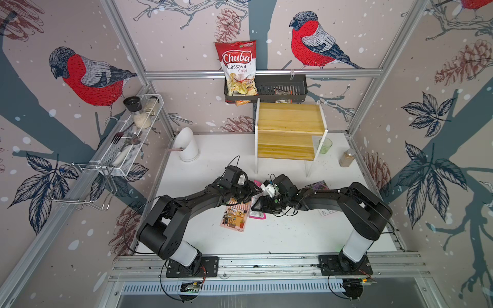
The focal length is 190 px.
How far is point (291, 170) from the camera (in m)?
1.04
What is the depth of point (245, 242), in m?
0.82
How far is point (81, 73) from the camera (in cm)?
63.3
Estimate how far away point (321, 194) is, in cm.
60.5
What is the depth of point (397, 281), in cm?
76.3
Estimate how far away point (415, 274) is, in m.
0.73
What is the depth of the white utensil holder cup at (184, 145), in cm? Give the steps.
Opposite edges: (179, 129), (190, 161)
Real span ≈ 19.1 cm
Span in pixels = √((190 − 179)² + (161 − 129)²) = 34 px
Depth = focal length × real span / span in pixels = 190 × 19.1 / 34 = 106.7 cm
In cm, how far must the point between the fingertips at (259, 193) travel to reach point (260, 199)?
7.0
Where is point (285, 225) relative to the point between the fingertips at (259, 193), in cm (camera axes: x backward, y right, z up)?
1.7, 12.1, -14.2
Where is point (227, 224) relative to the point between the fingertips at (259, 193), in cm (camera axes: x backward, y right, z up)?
1.8, -14.4, -13.7
